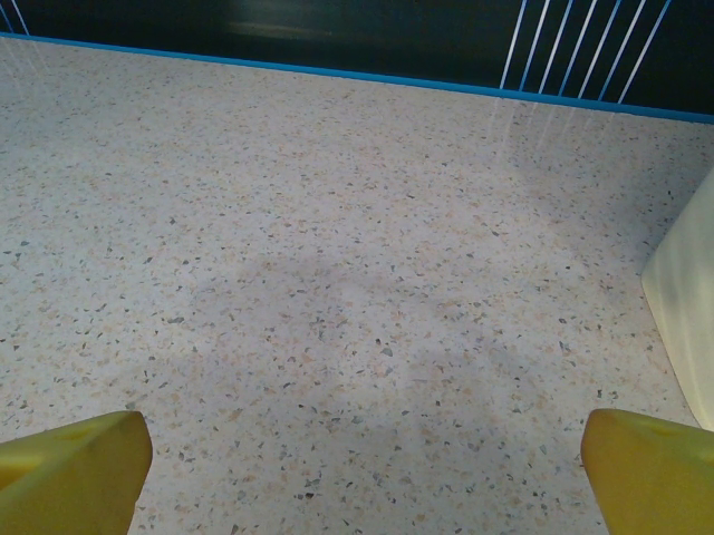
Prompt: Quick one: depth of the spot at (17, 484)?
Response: Approximately 6.4 centimeters.

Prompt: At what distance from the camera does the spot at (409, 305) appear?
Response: Looks like 21.9 centimeters.

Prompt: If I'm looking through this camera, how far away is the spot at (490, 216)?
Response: Somewhere near 27.0 centimeters.

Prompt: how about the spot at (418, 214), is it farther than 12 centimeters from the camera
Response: Yes.

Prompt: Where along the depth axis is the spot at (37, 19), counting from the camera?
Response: Depth: 45.7 centimeters.

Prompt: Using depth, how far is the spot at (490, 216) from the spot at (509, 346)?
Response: They're about 9.5 centimeters apart.

